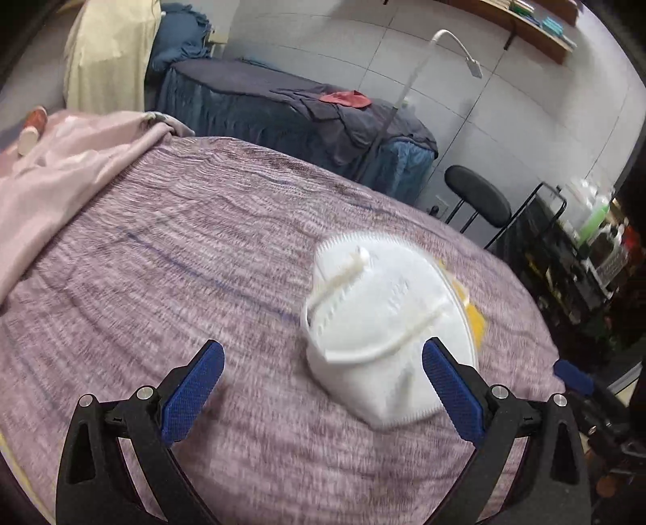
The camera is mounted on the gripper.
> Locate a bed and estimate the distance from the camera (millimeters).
(x=169, y=251), 179 mm
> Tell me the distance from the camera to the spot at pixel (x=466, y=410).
65 mm, roughly.
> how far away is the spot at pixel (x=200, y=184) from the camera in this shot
The spot at pixel (x=200, y=184) sits about 244 mm away.
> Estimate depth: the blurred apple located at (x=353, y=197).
I don't see a blurred apple.
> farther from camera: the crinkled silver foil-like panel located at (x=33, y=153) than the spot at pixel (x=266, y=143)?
I can't tell, because I don't see any crinkled silver foil-like panel.
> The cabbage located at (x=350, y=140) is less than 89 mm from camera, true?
I don't see the cabbage anywhere in the frame.
